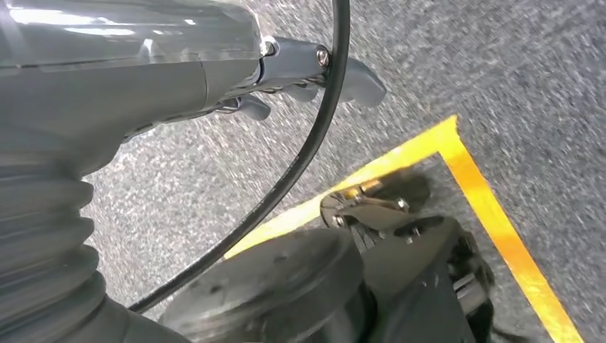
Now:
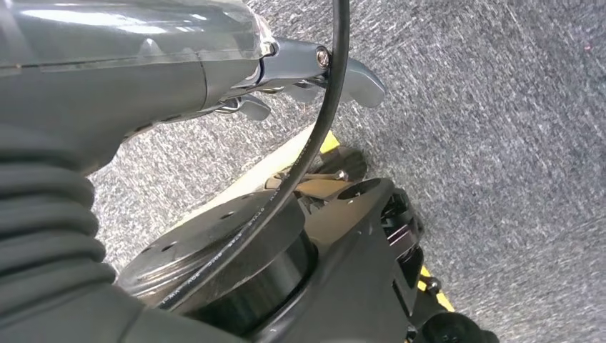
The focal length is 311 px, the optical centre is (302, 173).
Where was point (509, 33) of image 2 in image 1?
out of view
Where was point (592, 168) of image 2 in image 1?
out of view
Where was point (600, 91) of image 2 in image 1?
out of view
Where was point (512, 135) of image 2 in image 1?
out of view
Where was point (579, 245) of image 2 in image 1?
out of view
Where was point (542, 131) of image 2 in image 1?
out of view
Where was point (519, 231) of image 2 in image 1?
out of view
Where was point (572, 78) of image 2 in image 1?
out of view
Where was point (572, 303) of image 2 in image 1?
out of view
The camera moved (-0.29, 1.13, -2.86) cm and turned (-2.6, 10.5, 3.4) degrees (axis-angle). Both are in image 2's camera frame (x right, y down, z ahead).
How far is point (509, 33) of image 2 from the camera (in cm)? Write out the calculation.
In image 1: out of view, so can't triangulate
Depth ≈ 58.2 cm
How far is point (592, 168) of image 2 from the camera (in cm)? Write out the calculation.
In image 1: out of view, so can't triangulate
Depth ≈ 62.7 cm
